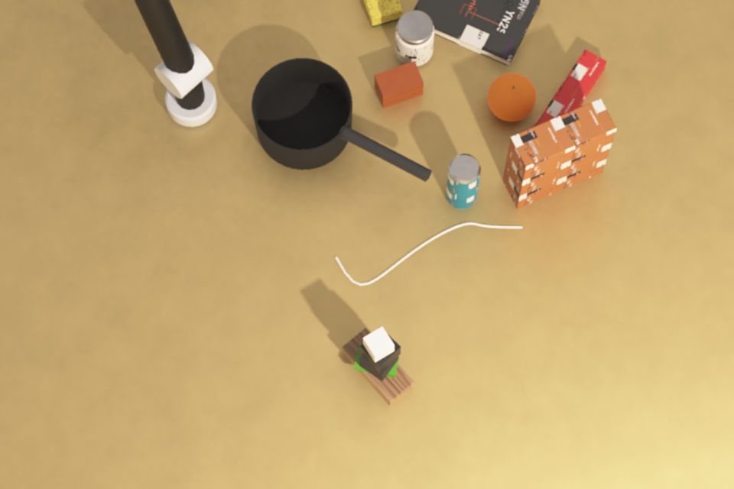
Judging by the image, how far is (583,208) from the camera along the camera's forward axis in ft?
10.538

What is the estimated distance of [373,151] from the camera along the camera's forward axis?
10.291 feet

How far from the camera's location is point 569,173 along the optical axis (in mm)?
3156

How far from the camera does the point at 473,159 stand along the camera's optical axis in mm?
3098

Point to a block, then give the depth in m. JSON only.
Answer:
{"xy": [398, 84], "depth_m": 3.228}

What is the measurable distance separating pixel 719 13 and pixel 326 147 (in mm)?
750

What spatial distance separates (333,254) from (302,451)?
34.1 cm

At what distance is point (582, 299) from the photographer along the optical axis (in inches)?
124.48

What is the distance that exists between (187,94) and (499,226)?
0.572 metres

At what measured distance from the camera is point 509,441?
3.086m

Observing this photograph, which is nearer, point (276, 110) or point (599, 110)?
point (599, 110)

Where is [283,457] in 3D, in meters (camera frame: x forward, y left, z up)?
(3.079, 0.137, -0.348)

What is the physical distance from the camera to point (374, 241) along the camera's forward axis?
3195 millimetres

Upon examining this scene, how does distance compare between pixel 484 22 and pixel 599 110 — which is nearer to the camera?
pixel 599 110

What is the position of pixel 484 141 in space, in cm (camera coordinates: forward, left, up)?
(325.1, -20.2, 17.7)

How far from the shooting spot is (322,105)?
3269 mm

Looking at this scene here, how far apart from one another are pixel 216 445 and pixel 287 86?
2.113 ft
